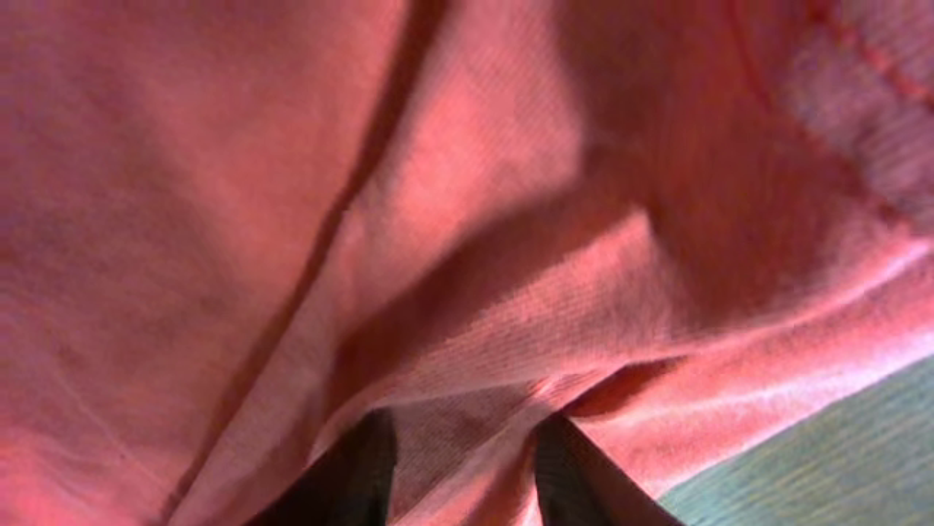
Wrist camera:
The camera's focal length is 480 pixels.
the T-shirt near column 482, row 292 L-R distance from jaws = 0.3 centimetres to the right.
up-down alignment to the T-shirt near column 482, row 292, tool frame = 3.5 centimetres up.
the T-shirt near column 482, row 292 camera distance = 7.6 centimetres.
